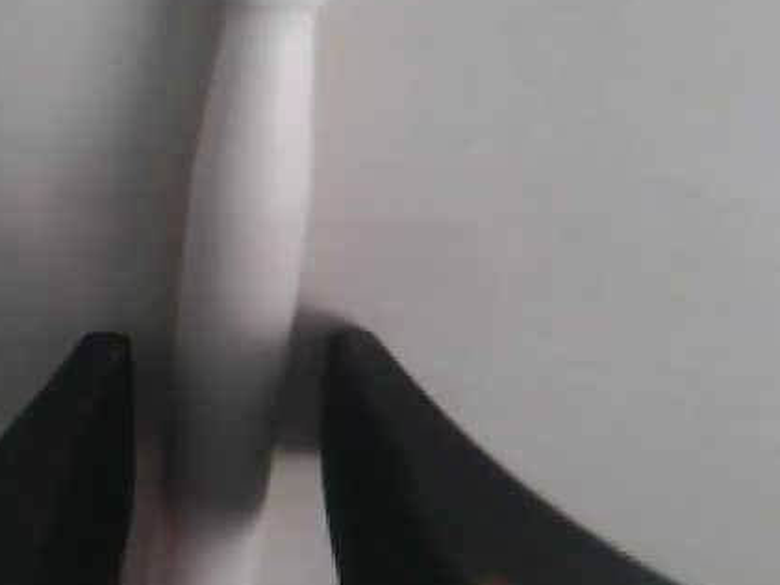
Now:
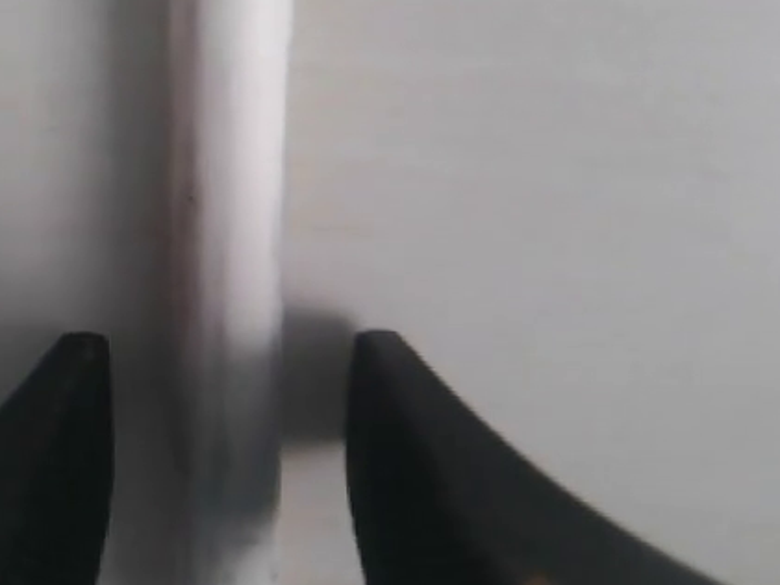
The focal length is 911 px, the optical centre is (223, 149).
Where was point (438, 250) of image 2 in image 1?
out of view
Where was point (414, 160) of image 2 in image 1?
out of view
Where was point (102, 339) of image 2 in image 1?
on the gripper
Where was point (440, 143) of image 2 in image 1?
out of view
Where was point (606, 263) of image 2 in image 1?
out of view
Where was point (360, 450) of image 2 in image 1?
on the gripper
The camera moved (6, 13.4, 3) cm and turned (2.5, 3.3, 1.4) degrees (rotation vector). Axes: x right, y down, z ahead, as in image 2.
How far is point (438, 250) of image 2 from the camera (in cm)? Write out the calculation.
Match in image 1: out of view, so can't triangulate
Depth by eye ≈ 12.5 cm
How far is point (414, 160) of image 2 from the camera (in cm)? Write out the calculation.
Match in image 1: out of view, so can't triangulate
Depth by eye ≈ 12.1 cm
